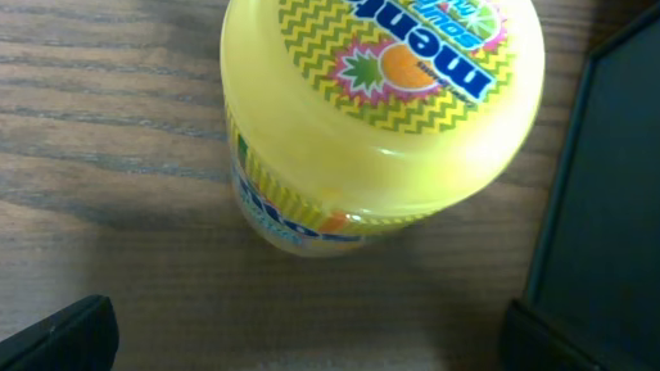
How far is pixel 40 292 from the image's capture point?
0.412 ft

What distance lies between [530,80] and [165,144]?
12.0 centimetres

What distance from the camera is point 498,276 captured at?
0.519 feet

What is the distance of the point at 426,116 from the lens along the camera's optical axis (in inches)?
2.55

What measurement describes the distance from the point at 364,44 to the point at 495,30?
0.073ft

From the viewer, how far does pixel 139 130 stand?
14.5cm

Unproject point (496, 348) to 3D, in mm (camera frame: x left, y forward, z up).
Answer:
(-58, 151, -57)

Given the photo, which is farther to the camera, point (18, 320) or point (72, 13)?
point (72, 13)

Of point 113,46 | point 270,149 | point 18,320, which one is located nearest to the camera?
point 270,149

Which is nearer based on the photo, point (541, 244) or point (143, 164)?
point (143, 164)

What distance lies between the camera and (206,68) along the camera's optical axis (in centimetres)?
15.7

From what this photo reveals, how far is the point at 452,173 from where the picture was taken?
7.0 cm

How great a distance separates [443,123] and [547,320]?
0.046 metres

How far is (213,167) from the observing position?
14.7 cm

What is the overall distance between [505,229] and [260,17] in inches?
5.26

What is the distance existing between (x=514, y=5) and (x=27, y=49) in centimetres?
16.2

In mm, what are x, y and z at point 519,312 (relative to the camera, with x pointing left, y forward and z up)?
(-40, 90, -27)

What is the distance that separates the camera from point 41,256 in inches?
5.04

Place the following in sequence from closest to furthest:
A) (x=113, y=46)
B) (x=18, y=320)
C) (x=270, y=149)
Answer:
(x=270, y=149) → (x=18, y=320) → (x=113, y=46)

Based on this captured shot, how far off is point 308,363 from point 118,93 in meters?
0.116

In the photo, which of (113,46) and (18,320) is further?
(113,46)

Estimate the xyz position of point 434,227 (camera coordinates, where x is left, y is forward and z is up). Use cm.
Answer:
(-3.9, 15.8, -1.6)

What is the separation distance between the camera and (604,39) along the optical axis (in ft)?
0.662
